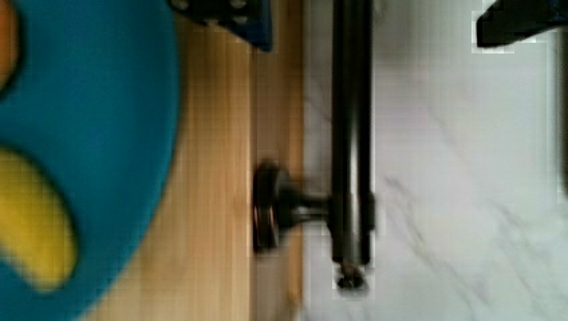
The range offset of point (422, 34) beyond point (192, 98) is 101 millimetres.
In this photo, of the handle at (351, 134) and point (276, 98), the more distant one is point (276, 98).
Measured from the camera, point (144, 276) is 191 millimetres away.
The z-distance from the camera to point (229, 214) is 182 millimetres.
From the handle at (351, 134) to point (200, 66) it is 81 millimetres.
